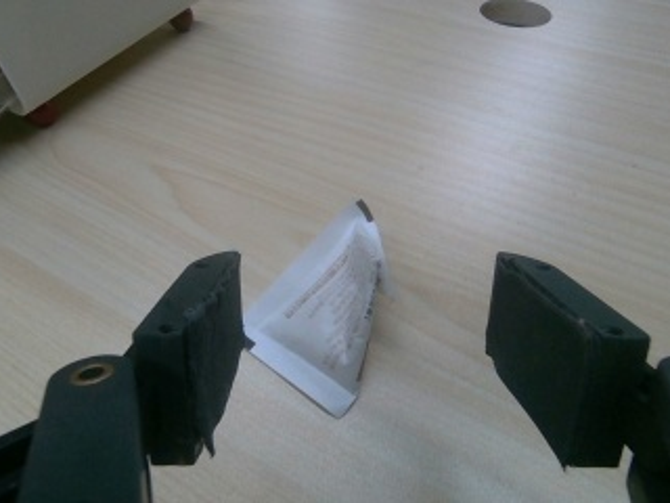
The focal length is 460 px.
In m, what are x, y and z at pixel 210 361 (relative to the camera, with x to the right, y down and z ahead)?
(-0.021, 0.019, 0.076)

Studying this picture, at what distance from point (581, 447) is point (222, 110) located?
0.755ft

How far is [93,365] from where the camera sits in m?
0.064

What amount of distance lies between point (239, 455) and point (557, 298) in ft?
0.337

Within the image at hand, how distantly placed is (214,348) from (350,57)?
0.821 ft

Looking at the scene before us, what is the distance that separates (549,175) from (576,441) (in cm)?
16.9

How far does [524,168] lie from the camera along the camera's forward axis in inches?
8.59

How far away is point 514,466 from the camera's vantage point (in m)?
0.135

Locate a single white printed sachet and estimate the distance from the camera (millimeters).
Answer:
(327, 315), 157 millimeters

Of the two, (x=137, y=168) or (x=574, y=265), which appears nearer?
(x=574, y=265)

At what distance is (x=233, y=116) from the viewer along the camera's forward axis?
24.5cm

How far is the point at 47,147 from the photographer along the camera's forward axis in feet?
0.747

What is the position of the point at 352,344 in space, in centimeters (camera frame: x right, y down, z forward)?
(0.6, 3.0, 14.8)

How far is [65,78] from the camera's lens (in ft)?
0.749

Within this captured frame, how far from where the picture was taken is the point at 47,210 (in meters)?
0.199

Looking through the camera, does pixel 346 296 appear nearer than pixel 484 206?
Yes

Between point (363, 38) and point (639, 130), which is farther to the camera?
point (363, 38)

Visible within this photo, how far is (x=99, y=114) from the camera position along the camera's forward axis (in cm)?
24.6
